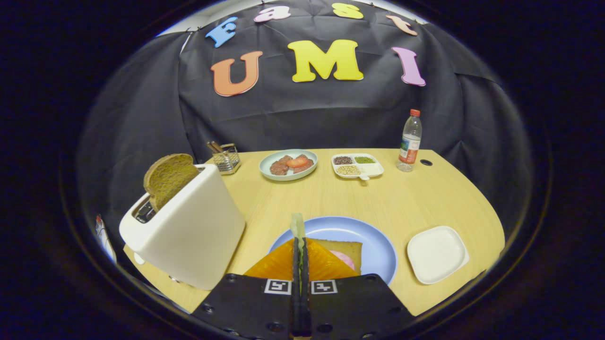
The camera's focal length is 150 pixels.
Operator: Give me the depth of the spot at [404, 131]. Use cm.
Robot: Roughly 39.9 cm
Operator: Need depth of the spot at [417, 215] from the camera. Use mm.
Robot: Roughly 271 mm
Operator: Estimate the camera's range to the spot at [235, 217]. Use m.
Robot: Roughly 0.248 m
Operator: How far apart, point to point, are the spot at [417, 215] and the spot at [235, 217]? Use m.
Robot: Roughly 0.389 m
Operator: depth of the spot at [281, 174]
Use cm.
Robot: Roughly 47.5 cm
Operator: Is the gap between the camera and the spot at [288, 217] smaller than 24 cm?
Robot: No
